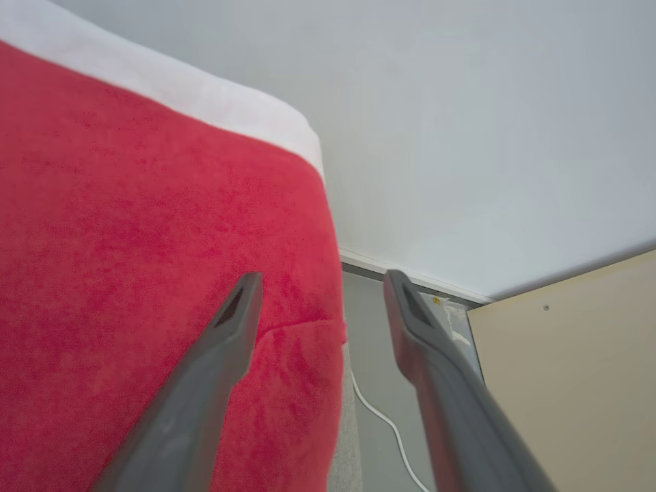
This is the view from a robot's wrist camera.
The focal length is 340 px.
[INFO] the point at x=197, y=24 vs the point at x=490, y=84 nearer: point at x=197, y=24
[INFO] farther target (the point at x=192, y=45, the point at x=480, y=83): point at x=480, y=83
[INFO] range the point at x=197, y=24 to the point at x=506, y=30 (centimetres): 29
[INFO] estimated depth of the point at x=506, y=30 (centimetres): 33
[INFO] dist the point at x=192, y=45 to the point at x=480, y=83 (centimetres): 30
